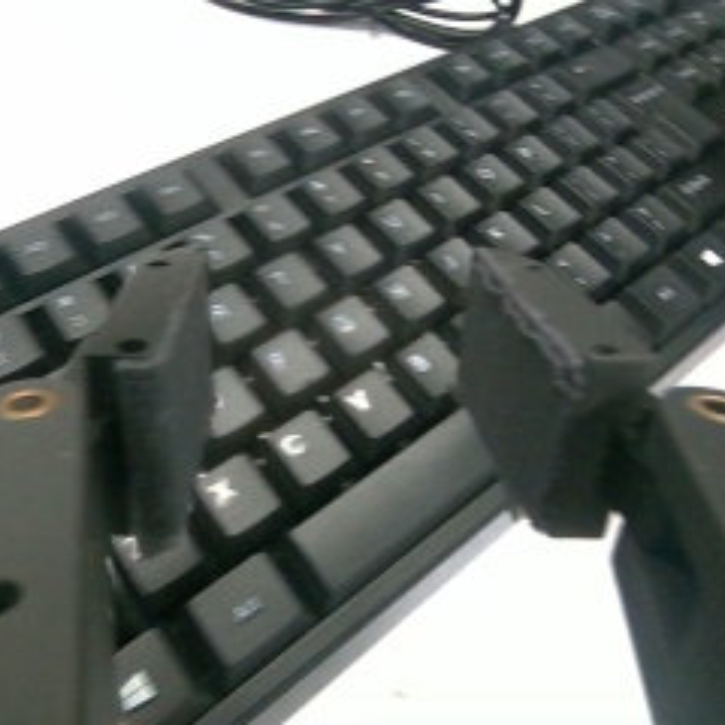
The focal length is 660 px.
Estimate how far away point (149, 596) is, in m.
0.122
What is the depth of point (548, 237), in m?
0.184
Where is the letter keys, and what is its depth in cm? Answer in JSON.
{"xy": [318, 364], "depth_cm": 15.1}
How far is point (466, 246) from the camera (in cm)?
17.7
